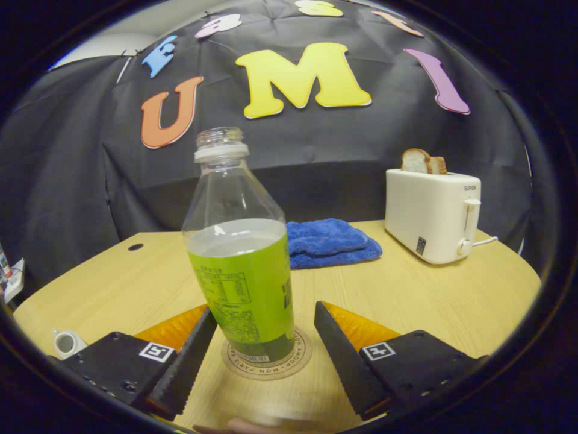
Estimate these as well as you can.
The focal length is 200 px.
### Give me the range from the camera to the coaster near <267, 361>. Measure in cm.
11.9

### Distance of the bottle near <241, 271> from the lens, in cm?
9.2

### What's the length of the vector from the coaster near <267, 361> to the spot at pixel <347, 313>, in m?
0.084

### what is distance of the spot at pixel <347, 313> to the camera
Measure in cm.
11.7

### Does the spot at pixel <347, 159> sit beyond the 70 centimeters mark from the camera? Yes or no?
No.

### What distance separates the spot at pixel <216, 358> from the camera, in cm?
13.3

